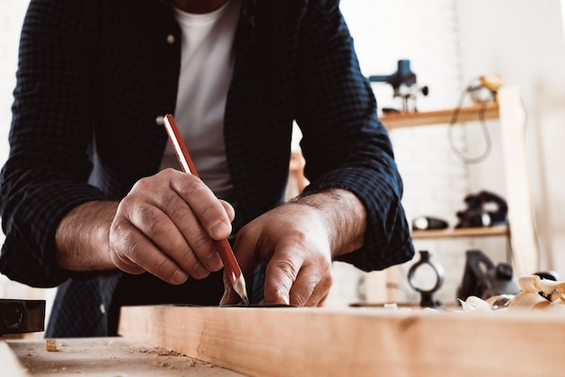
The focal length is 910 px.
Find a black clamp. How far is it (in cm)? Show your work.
Position in the image: (439, 280)
Opposite edges: (423, 250), (430, 306)
Apparent size = √((430 - 423)² + (306 - 250)²) = 56 px
True size ≈ 13.7 cm
Depth = focal length × true size / apparent size = 910 × 13.7 / 56 = 222.6 cm
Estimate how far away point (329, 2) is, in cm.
150.9
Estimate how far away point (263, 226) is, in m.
1.250
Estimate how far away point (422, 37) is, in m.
2.955
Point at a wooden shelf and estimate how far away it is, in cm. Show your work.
Position in the image: (439, 117)
Opposite edges: (382, 121), (497, 111)
Apparent size = √((497 - 382)² + (121 - 111)²) = 115 px
True size ≈ 31.4 cm
Depth = focal length × true size / apparent size = 910 × 31.4 / 115 = 248.5 cm
